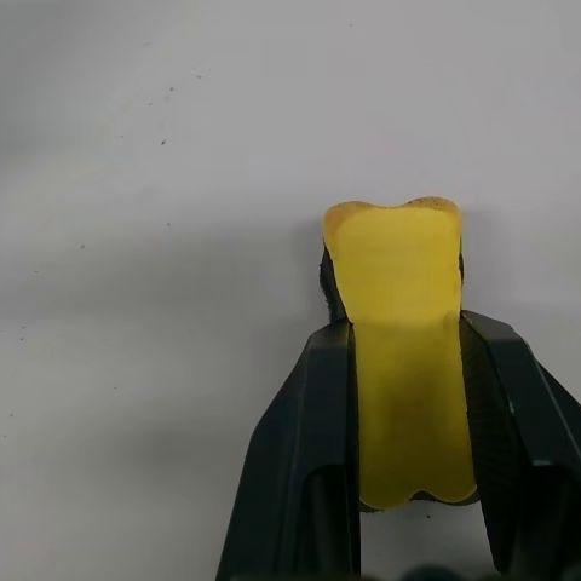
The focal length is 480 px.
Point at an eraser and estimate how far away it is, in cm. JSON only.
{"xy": [398, 351], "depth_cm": 9.4}
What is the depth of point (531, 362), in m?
0.073
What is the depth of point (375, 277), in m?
0.099
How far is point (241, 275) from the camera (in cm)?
12.3
